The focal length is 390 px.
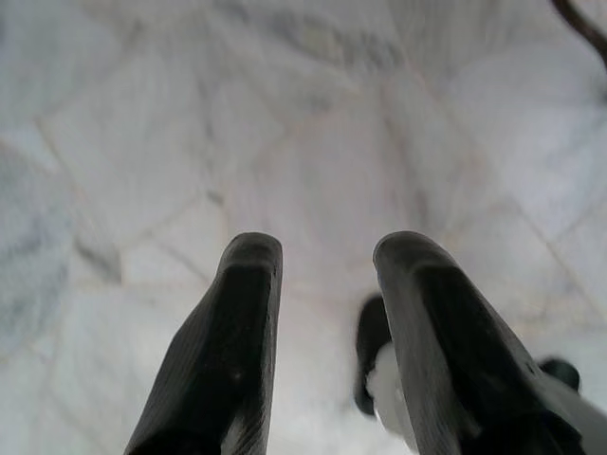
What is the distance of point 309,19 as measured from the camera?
2.220 ft

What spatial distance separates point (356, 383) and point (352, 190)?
1.036ft

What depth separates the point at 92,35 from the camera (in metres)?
0.78

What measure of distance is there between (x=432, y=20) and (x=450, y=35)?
0.136ft

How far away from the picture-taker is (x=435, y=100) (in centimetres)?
65.5

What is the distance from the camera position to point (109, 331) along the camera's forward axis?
0.65m

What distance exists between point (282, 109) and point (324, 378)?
45.6 centimetres

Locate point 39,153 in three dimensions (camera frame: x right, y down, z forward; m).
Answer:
(-0.500, -0.136, 0.706)

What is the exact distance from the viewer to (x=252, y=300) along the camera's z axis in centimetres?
6.7

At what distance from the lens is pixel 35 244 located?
0.68m

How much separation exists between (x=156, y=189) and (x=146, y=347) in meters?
0.27

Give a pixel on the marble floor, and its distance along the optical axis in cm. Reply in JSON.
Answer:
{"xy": [285, 114], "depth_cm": 66.2}

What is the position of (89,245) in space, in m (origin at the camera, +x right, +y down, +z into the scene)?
(-0.385, 0.032, 0.670)

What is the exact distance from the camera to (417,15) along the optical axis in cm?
67.0

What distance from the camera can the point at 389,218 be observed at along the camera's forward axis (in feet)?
2.10
